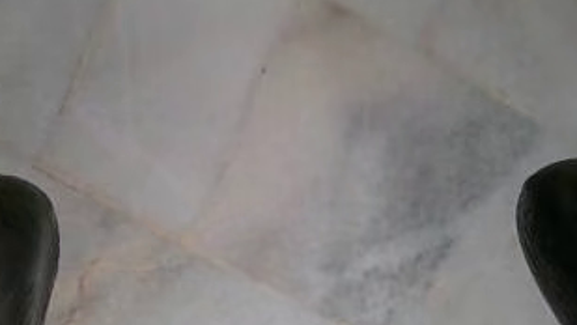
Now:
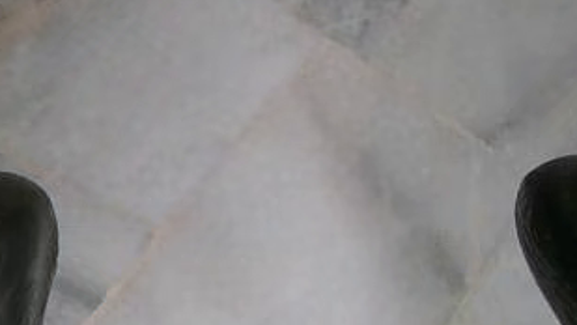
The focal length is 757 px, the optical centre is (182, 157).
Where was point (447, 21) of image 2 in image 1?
[473, 299]
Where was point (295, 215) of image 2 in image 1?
out of view
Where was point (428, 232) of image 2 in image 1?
out of view
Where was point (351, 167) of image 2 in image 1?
out of view
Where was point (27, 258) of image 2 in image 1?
on the gripper
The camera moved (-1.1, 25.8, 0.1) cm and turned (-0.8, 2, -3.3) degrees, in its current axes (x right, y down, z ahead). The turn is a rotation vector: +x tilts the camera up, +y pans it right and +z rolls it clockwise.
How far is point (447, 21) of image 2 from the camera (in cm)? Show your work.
Same point in image 1: (473, 299)
Lens distortion: small
Corrected for the turn = (473, 299) rotated by (0.8, -2, 3.3) degrees = (434, 302)
Disparity in y = 302 − 21 = 281 px
Pixels from centre = 302 − 157 = 145 px
Depth = (focal length × move down − pixels from centre × move ahead) ÷ disparity = (757 × 25.8 − 145 × 0.1) ÷ 281 = (19530.6 − 14.5) ÷ 281 = 19516.1 ÷ 281 = 69.5 cm
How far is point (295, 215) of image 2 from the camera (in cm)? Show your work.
Same point in image 1: out of view, so can't triangulate
Depth ≈ 67.5 cm
